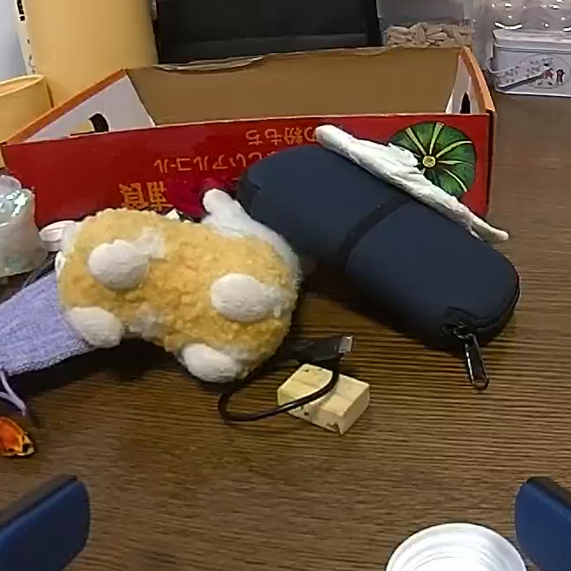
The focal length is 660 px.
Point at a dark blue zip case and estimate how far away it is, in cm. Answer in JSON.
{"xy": [381, 247], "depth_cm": 28.7}
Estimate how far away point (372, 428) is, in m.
0.255
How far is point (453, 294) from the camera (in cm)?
27.7
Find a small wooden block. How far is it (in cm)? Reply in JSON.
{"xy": [324, 395], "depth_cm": 25.5}
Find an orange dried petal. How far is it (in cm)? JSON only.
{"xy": [5, 434], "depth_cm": 25.2}
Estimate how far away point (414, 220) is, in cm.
30.1
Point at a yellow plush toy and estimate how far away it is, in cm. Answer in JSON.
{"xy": [180, 290], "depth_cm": 25.6}
